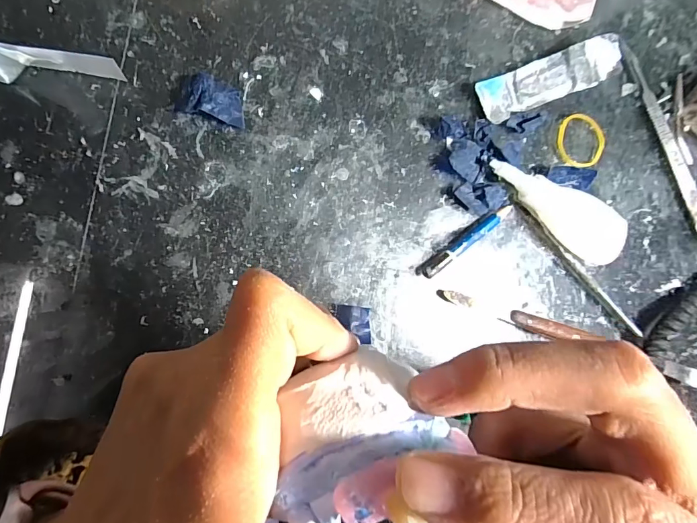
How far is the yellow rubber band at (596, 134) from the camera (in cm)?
25.5
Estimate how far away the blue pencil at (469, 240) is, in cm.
24.0
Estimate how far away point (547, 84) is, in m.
0.238
